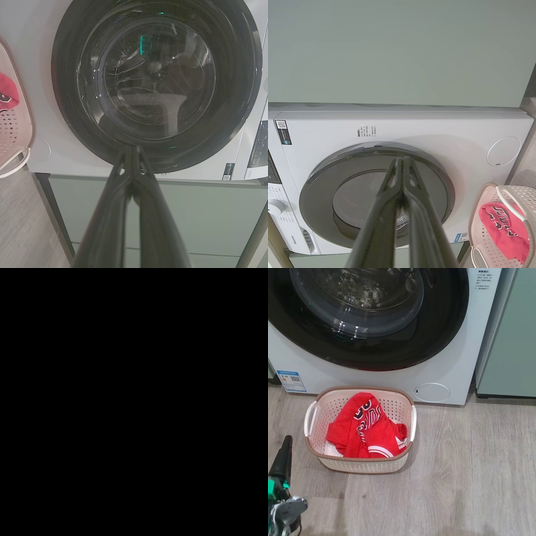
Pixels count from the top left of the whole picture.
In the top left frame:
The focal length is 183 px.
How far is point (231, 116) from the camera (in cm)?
45.0
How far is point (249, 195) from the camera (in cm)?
62.2
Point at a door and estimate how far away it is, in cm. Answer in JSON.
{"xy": [156, 82], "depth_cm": 49.1}
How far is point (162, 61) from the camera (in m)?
0.466
